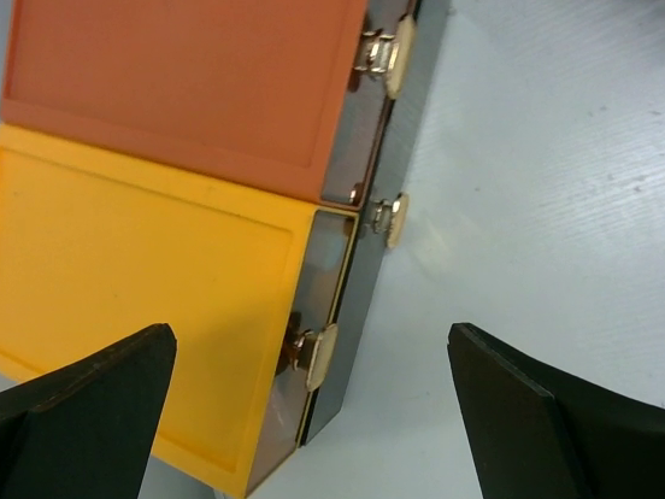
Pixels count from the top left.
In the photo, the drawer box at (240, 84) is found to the left of the gripper.
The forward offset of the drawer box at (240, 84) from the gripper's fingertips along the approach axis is 14.4 centimeters.
